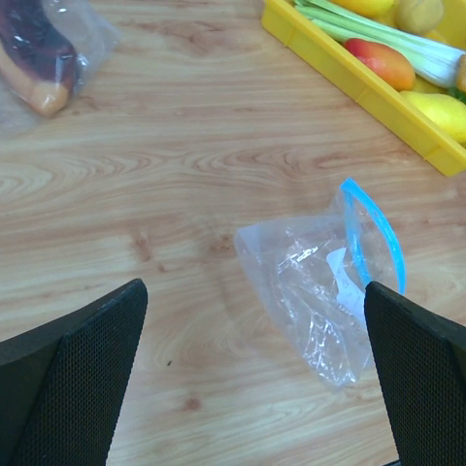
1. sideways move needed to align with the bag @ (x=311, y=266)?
5.7 centimeters to the right.
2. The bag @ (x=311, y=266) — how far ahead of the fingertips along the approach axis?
Roughly 15.8 centimeters.
